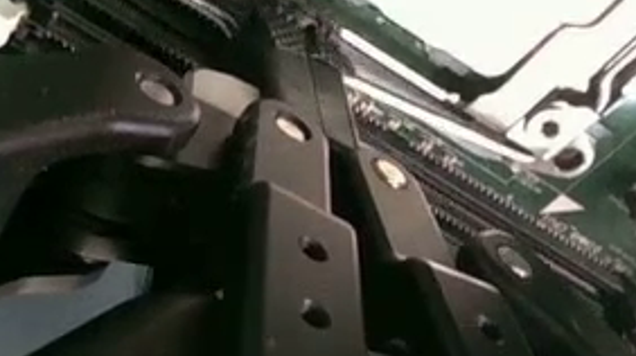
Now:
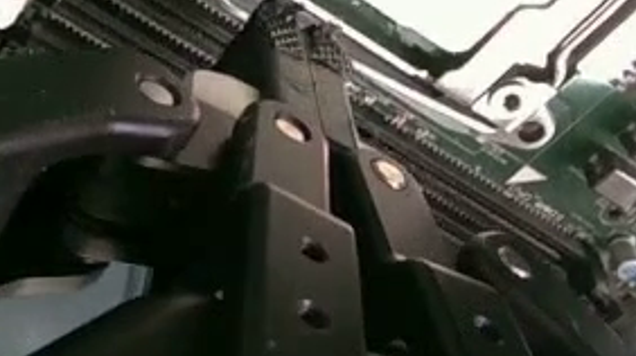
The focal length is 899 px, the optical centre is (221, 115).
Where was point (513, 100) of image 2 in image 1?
[551, 126]
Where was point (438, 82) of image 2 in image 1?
[470, 107]
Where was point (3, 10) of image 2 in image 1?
out of view
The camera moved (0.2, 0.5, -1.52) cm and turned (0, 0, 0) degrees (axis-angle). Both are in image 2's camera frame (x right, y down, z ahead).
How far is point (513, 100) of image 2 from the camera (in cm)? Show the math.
Same point in image 1: (551, 126)
Lens distortion: small
Corrected for the turn = (551, 126) rotated by (0, 0, 0) degrees = (551, 126)
Parallax in x = 551 - 513 = 38 px
Pixels from centre = 551 - 221 = 330 px
Depth = (focal length × move right - pixels from centre × move ahead) / parallax = (899 × 0.2 - 330 × (-1.52)) / 38 = (179.8 - (-501.6)) / 38 = 681.4 / 38 = 17.9 cm
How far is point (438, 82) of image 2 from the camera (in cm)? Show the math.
Same point in image 1: (470, 107)
Lens distortion: small
Corrected for the turn = (470, 107) rotated by (0, 0, 0) degrees = (470, 107)
Parallax in x = 470 - 438 = 32 px
Pixels from centre = 470 - 221 = 249 px
Depth = (focal length × move right - pixels from centre × move ahead) / parallax = (899 × 0.2 - 249 × (-1.52)) / 32 = (179.8 - (-378.48)) / 32 = 558.28 / 32 = 17.4 cm
